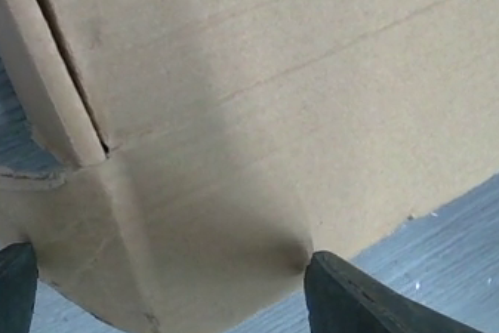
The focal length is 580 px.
Query: For alignment with the box near (277, 42), is a left correction of the hand required?
Result: Nope
Query: Distance the end effector must still advance to draw level with the box near (277, 42) in centimeters?
Result: 2.3cm
